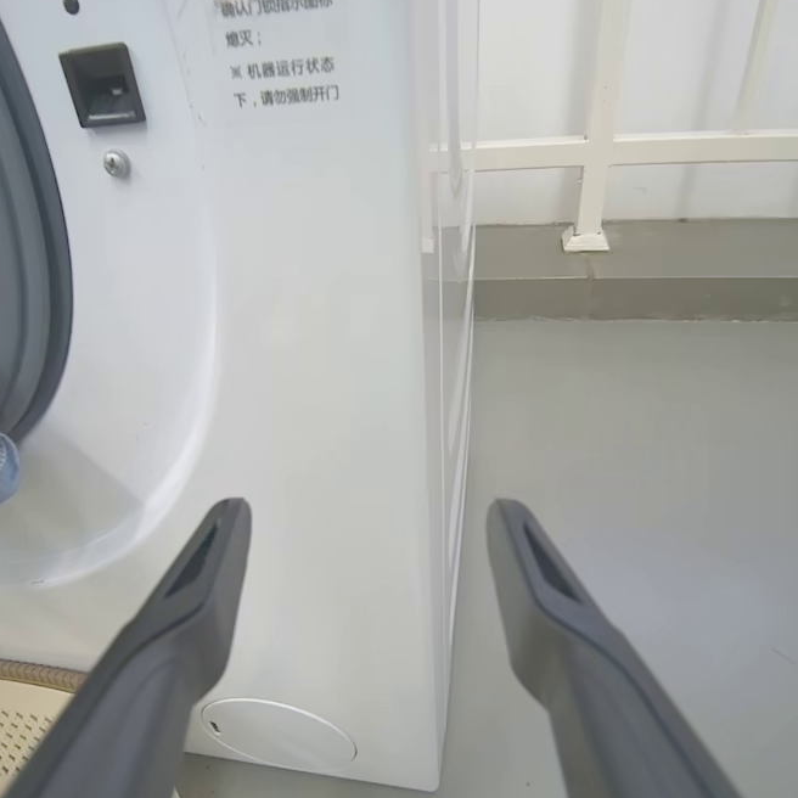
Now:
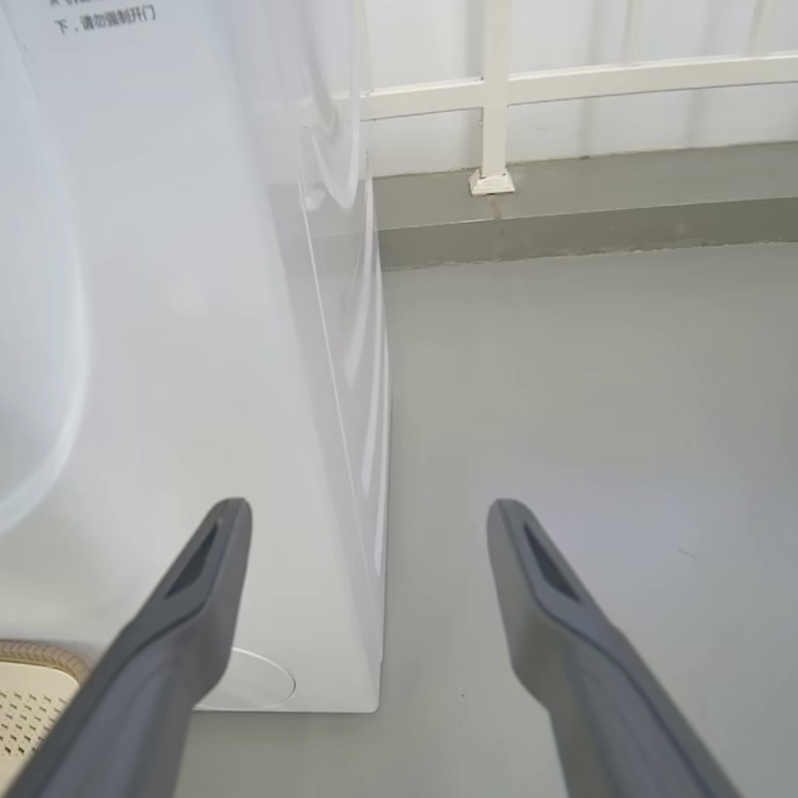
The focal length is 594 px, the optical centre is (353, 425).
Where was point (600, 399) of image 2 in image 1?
[691, 477]
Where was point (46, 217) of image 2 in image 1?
[186, 275]
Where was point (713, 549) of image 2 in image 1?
out of view
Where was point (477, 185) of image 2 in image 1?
[570, 242]
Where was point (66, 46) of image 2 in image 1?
[242, 118]
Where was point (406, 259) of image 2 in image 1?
[491, 311]
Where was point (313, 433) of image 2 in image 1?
[425, 513]
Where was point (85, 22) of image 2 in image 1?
[265, 97]
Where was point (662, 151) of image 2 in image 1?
[765, 219]
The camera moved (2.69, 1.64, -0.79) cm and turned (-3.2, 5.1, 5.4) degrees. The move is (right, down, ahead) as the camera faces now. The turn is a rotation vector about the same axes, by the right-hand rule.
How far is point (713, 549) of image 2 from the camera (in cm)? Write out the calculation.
Match in image 1: out of view, so can't triangulate
Estimated depth: about 51.6 cm
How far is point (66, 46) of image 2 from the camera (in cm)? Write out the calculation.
Match in image 1: (242, 118)
Lens distortion: too large to triangulate
Estimated depth: about 15.7 cm
